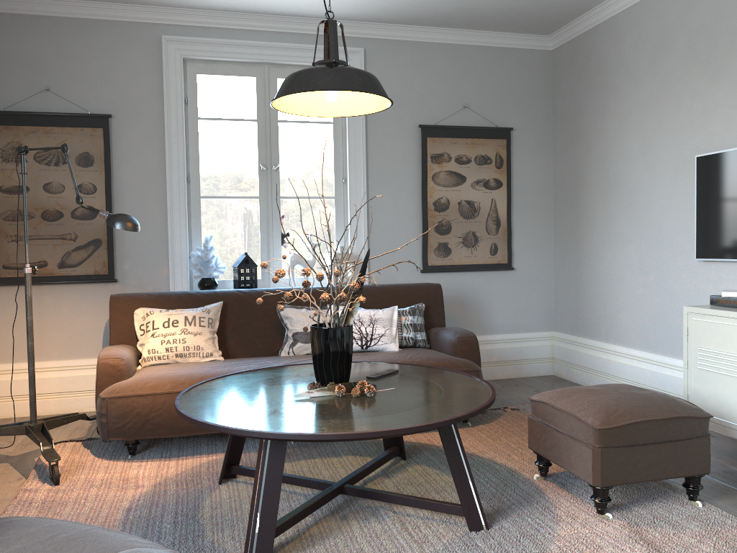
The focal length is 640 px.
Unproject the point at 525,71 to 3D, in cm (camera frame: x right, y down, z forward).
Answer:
(126, -162, 514)

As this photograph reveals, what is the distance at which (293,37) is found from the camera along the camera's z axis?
15.3 ft

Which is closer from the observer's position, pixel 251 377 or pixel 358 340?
pixel 251 377

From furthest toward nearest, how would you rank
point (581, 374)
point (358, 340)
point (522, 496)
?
point (581, 374) > point (358, 340) > point (522, 496)

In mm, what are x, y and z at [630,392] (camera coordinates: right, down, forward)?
(1104, 507, 2687)

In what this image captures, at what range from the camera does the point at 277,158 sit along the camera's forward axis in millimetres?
4688

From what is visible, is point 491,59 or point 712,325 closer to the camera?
point 712,325

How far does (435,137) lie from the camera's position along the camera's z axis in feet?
16.1

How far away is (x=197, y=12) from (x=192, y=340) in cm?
231

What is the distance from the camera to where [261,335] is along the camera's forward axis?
4.01m

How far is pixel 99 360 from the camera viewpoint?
332cm

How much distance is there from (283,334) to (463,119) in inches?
89.0

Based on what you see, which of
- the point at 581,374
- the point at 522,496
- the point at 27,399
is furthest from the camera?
the point at 581,374

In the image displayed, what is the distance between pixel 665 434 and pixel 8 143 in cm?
414

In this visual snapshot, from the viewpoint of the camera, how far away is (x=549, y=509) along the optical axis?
101 inches

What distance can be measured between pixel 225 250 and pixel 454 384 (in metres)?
2.45

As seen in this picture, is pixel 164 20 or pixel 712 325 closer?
pixel 712 325

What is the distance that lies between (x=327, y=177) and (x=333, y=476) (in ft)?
8.09

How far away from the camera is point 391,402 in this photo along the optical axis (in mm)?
2421

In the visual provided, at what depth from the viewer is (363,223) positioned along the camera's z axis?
4.79 meters

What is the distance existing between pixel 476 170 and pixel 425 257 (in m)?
0.80

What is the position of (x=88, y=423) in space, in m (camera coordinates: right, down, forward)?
(-1.76, 0.96, 4.03)

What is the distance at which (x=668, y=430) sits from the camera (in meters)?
2.48
